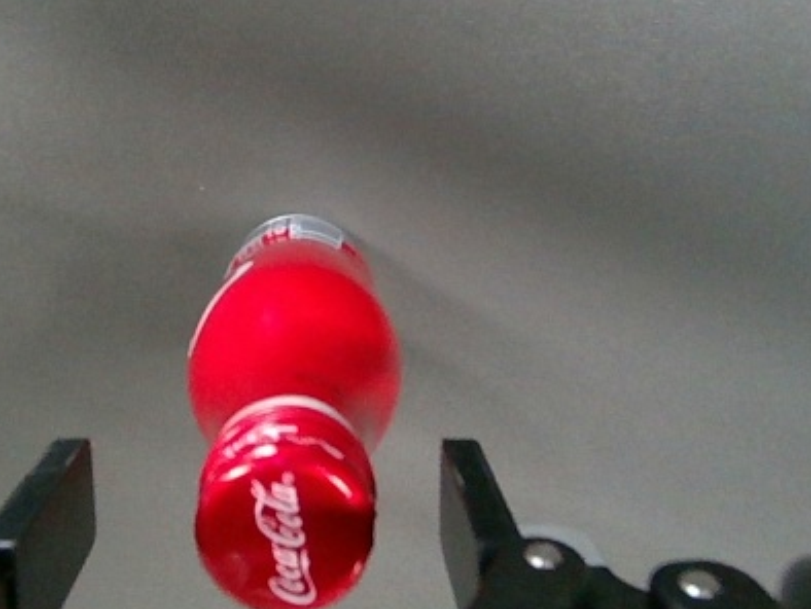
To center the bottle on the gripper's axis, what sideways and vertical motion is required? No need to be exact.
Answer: right: 1 centimetre; up: 2 centimetres
